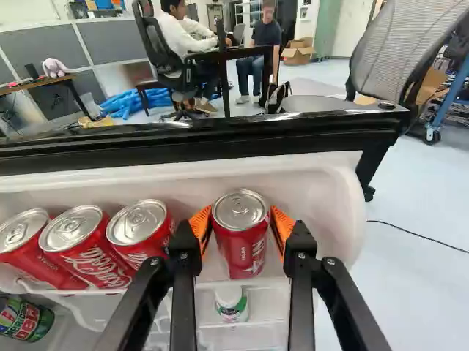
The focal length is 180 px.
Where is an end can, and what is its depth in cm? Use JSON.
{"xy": [241, 237], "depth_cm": 15.7}
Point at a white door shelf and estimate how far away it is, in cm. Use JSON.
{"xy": [333, 201], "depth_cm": 17.9}
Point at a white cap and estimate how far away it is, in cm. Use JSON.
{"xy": [232, 301], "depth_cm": 25.9}
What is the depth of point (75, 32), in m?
2.236
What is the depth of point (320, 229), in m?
0.209
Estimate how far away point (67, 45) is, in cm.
221.3
